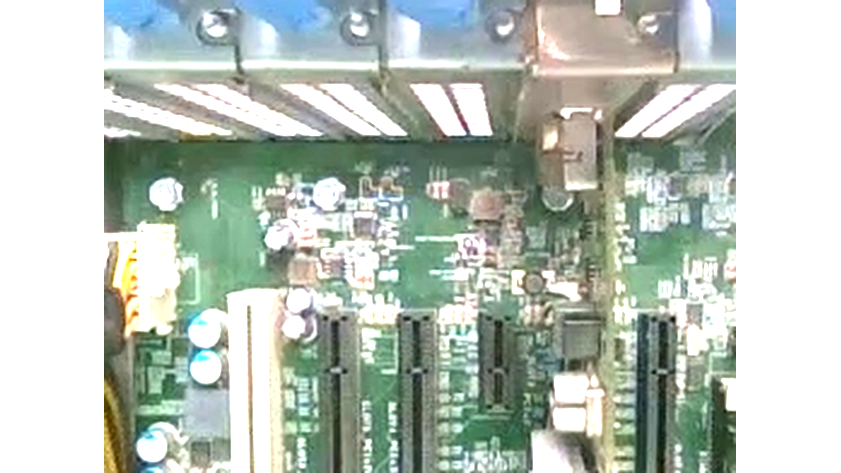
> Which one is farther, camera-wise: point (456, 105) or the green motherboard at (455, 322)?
green motherboard at (455, 322)
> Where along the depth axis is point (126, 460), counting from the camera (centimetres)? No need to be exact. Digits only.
25
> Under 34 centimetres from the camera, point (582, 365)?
yes
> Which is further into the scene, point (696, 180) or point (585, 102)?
point (696, 180)
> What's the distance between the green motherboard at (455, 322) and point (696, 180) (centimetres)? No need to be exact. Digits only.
7
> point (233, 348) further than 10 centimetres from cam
yes
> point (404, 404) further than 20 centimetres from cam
yes
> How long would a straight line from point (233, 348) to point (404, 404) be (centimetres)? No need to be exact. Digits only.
4
